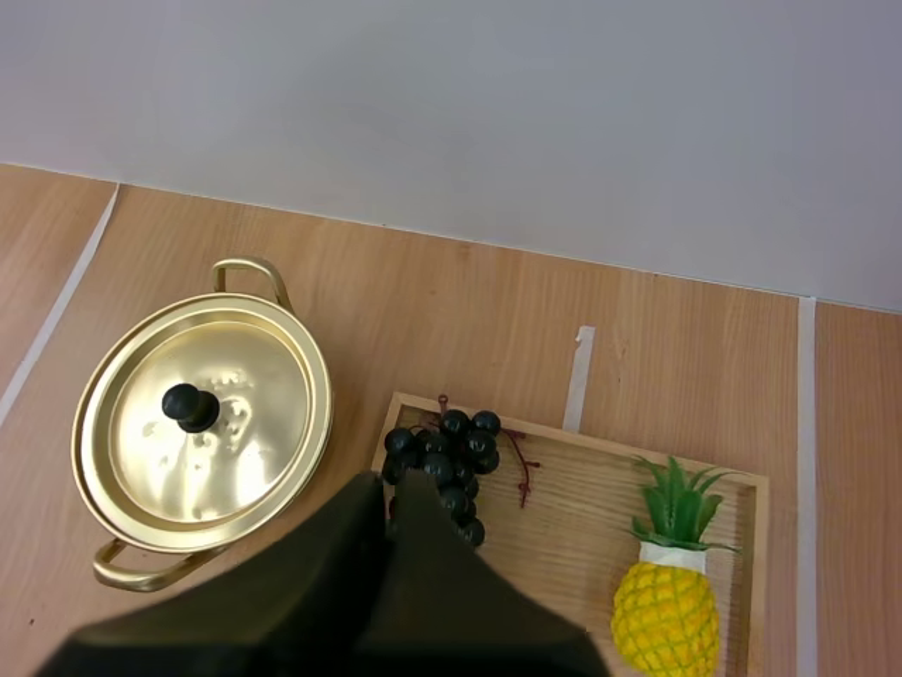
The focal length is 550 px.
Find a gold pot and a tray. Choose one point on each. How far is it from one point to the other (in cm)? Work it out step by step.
Gold pot: at (202, 426), depth ≈ 34.0 cm
Tray: at (565, 549), depth ≈ 36.6 cm
Offset across the image ≈ 24.8 cm
Depth offset = 36.6 - 34.0 = 2.6 cm
Distance = sqrt(offset across the image^2 + depth offset^2) = sqrt(24.8^2 + 2.6^2) = 24.9 cm
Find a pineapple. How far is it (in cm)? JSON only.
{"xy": [665, 633], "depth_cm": 29.2}
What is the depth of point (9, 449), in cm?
42.8
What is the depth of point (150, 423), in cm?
35.1
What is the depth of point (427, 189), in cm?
41.9
